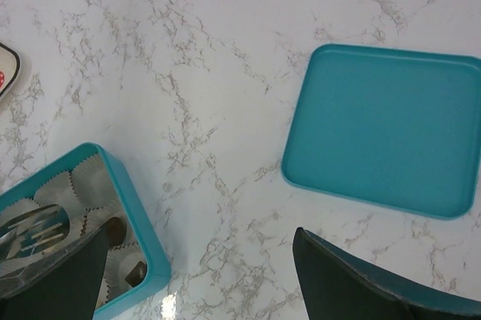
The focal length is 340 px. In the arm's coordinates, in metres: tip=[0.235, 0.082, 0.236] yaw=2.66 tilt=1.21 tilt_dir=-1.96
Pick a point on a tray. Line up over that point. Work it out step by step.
Tray: at (386, 131)
Spot straight below the gripper: (256, 278)
Error right in the picture ≈ 0.152 m
Error up in the picture ≈ 0.150 m
Picture right, in the arm's axes = (cos(yaw), sin(yaw)) = (cos(2.66), sin(2.66)) = (-0.886, 0.463)
Picture up, in the arm's axes = (-sin(yaw), cos(yaw)) = (-0.463, -0.886)
Move = error right × picture right + error up × picture up = 0.152 × (-0.886, 0.463) + 0.150 × (-0.463, -0.886) = (-0.204, -0.063) m
Goal = tip + move = (0.235, 0.082) + (-0.204, -0.063) = (0.031, 0.019) m
Length of the move = √((-0.204)² + (-0.063)²) = 0.214 m
Lined up to begin with (within 0.02 m)? 0.214 ≥ 0.02, so no
